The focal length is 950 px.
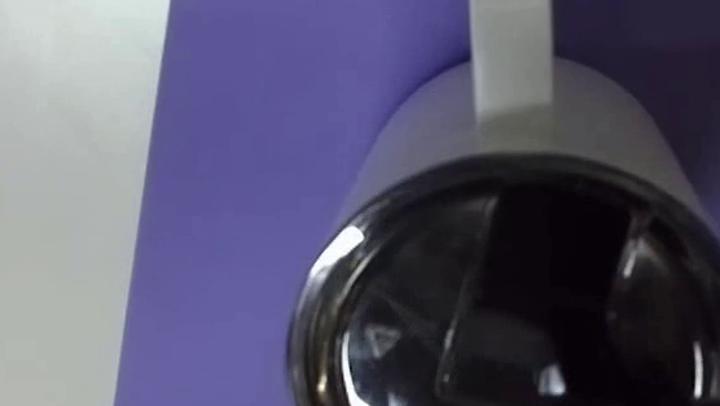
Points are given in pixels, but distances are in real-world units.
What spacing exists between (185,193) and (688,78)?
0.143 m

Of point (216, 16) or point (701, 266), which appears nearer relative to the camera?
point (701, 266)

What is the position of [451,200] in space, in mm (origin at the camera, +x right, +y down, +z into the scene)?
(16, 0, 168)

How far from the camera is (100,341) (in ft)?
1.017

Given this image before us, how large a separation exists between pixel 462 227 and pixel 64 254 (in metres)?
0.167

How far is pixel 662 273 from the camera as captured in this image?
16.6cm

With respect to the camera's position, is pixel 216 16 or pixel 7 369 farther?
pixel 7 369

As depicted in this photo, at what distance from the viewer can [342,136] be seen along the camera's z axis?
0.266 metres

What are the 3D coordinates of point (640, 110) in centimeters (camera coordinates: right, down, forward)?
(6.9, -2.3, 23.2)

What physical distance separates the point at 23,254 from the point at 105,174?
4.1cm

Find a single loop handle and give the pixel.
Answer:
(513,31)

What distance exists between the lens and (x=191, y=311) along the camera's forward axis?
30.0 centimetres

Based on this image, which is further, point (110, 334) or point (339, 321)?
point (110, 334)

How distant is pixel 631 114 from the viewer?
0.700 ft

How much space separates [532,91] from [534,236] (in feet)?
0.098

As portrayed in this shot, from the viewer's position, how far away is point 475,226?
16.9 cm

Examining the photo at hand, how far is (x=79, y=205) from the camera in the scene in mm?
287

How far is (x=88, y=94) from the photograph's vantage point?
27.0 centimetres
